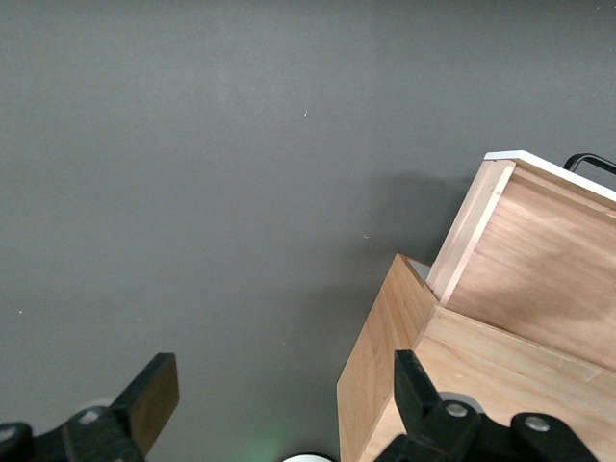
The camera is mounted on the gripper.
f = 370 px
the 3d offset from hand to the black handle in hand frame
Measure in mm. 335 mm right, 123 mm up, 267 mm forward
